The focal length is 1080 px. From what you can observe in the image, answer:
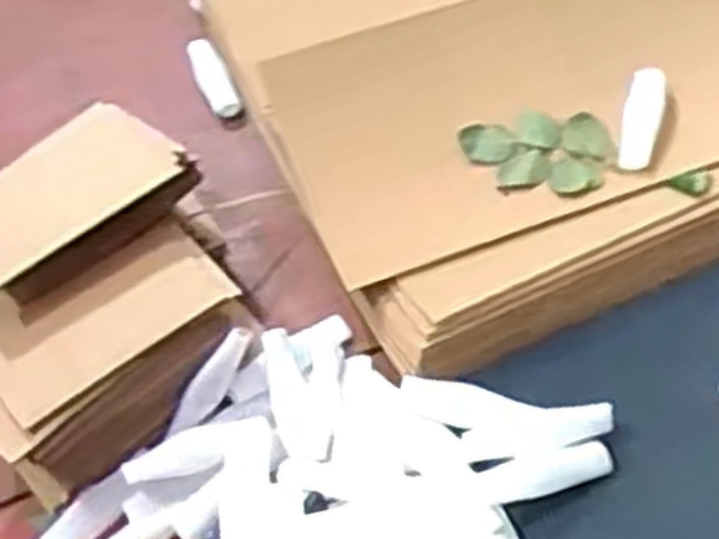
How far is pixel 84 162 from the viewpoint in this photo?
2.345 ft

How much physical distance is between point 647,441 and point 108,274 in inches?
13.80

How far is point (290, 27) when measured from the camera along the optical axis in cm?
118.8

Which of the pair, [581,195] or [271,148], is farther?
[271,148]

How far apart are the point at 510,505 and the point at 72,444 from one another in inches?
10.15

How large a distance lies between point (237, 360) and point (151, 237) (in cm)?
9.8

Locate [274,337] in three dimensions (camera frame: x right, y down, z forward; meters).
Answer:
(-0.055, 0.045, 0.717)

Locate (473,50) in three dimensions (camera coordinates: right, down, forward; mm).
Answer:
(93, -177, 882)

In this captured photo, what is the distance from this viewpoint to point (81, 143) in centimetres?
73.3

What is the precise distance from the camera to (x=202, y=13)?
1.000 m

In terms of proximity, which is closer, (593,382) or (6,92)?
(593,382)

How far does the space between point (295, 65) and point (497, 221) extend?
0.245 metres

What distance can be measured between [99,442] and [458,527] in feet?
0.750

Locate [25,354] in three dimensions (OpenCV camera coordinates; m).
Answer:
(-0.198, 0.051, 0.660)

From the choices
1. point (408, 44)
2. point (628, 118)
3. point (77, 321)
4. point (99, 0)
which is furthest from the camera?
point (99, 0)

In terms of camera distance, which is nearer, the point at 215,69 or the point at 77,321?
the point at 77,321

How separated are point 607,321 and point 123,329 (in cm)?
29.9

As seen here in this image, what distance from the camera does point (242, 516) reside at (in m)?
0.614

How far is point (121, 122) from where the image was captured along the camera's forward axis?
0.746 m

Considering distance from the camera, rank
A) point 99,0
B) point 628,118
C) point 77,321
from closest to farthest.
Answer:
point 77,321
point 628,118
point 99,0

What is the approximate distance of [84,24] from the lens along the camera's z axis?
103.1 centimetres

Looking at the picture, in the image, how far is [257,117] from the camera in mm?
897

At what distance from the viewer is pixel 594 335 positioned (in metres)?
0.662
